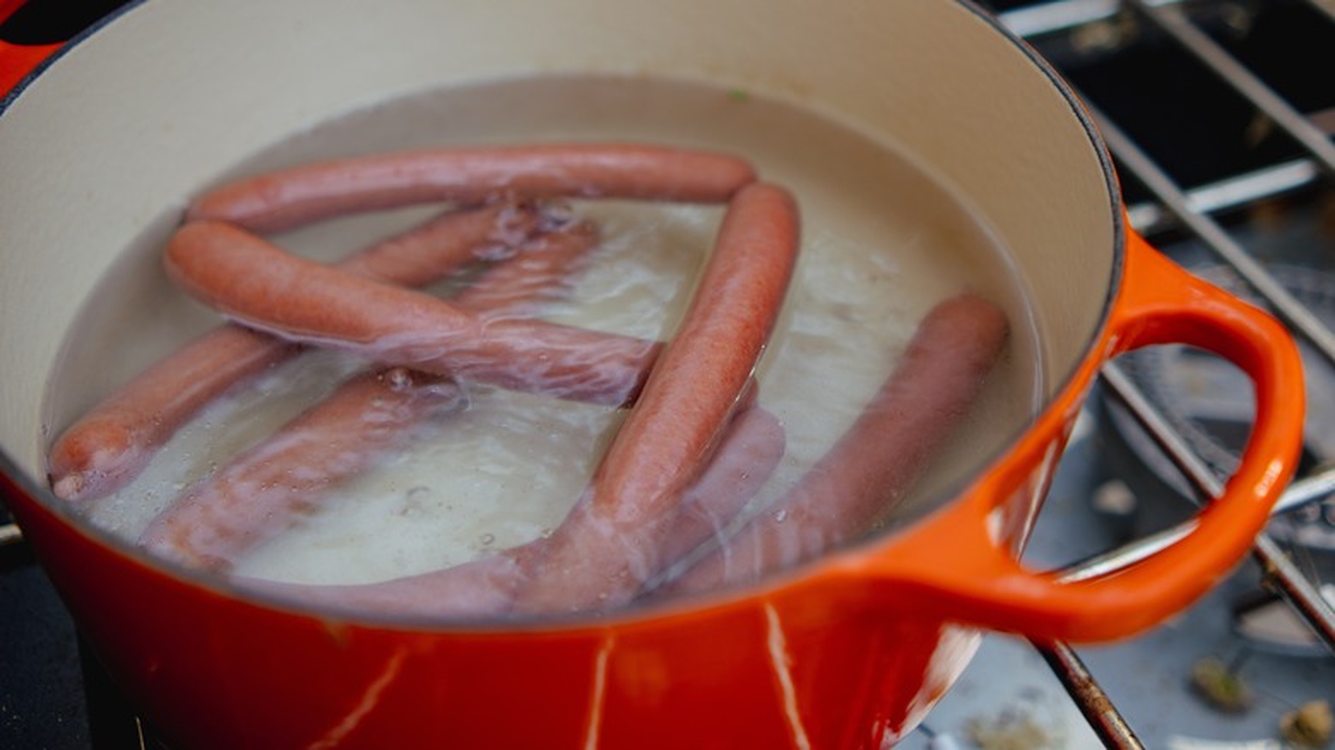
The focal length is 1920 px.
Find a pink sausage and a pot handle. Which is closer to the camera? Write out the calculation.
Pink sausage: at (471, 180), depth ≈ 52.2 cm
Pot handle: at (1168, 574), depth ≈ 35.7 cm
Compare the depths: 35.7 < 52.2
Closer: pot handle
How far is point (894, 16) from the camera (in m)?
0.512
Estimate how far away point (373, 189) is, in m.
0.522
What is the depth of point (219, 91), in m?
0.533
